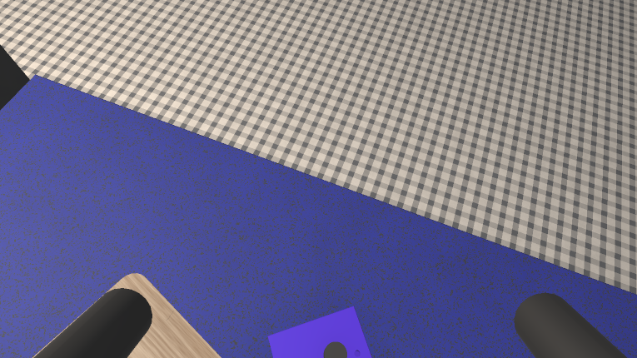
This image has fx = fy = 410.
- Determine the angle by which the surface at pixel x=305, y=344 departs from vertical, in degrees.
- 90 degrees
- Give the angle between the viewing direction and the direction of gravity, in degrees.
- 27 degrees
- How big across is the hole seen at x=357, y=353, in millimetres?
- 6 millimeters
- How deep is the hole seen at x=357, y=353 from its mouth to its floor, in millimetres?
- 6 millimeters
